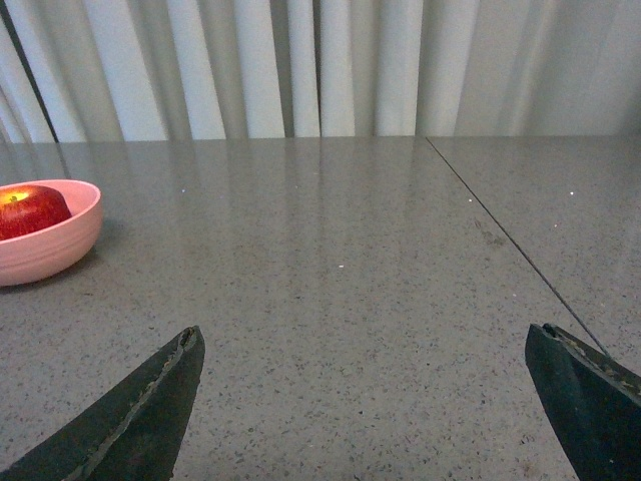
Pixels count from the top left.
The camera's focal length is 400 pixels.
Query: Say whether the arm needs to shift left or right to align with the bowl near <45, 246>.
Result: That's left.
Query: Camera-to-bowl near <45, 246> range?
Result: Somewhere near 31.0 cm.
